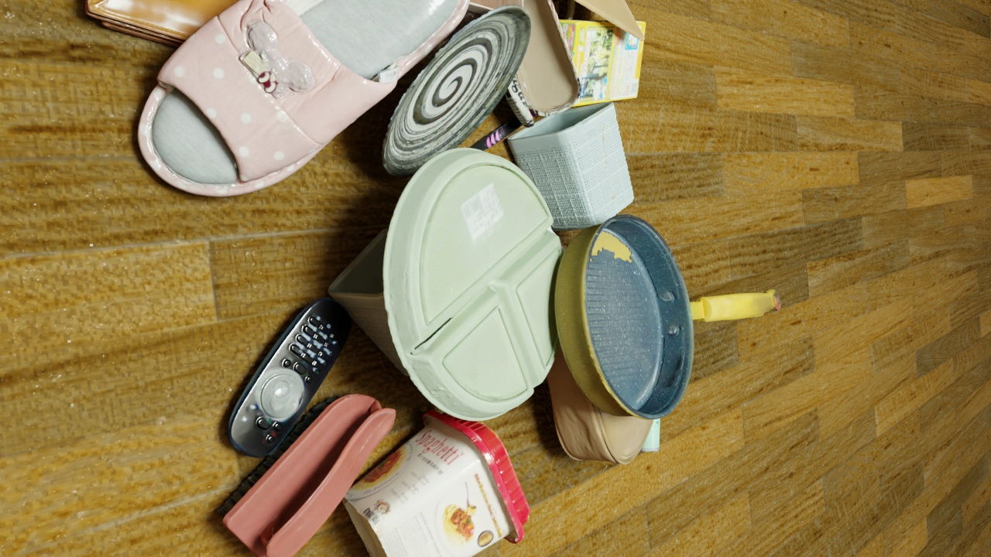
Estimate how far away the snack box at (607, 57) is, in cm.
79.4
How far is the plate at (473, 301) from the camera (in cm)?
59.4
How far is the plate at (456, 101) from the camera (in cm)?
60.9
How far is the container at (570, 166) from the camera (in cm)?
74.9
